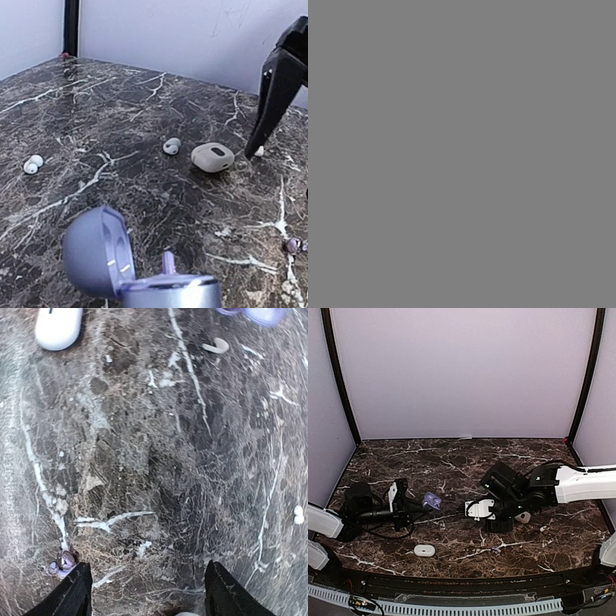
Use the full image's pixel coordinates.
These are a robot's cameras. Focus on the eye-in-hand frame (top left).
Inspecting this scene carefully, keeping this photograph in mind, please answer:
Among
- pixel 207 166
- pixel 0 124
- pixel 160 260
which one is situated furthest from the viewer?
pixel 0 124

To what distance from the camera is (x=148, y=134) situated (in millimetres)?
478

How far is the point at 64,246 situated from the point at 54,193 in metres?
0.274

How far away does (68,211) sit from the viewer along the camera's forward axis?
0.324 m

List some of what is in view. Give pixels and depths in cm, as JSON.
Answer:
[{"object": "lavender earbud stem", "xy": [169, 263], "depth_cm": 11.0}, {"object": "beige case", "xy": [212, 156], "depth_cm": 39.9}]

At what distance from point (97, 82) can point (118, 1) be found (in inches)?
11.26

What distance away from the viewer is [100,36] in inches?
33.75

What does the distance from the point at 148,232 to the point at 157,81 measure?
450 millimetres

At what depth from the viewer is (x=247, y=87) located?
0.757 meters

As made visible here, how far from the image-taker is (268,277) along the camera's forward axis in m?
0.268

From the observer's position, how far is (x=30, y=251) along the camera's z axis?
0.273m

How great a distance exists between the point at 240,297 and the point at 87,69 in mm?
621

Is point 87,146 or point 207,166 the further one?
point 87,146

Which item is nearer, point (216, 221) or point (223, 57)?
point (216, 221)

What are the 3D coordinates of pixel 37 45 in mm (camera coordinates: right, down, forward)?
(-299, -279, 769)

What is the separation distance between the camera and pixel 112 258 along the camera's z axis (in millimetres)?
81

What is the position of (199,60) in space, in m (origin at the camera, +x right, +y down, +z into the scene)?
(0.110, -0.231, 0.773)

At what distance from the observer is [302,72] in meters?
0.186
